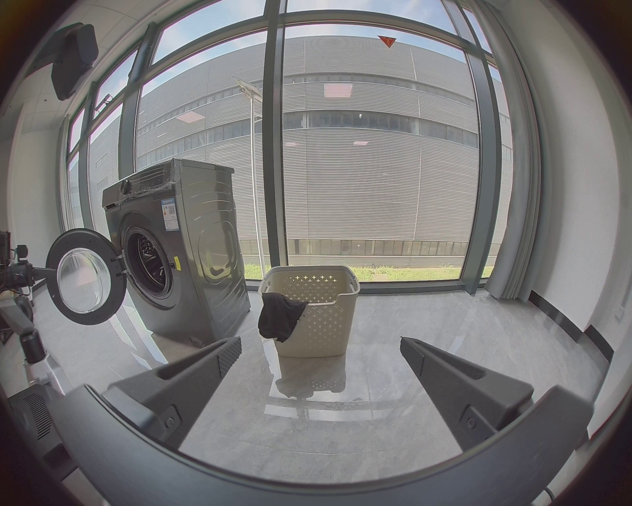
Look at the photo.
Locate a grey ribbed building and estimate the distance from the camera (millimeters). Write "N/A" for anything that's not in the picture. -> (374, 172), 949mm
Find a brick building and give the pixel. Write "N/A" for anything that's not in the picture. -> N/A
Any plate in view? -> No
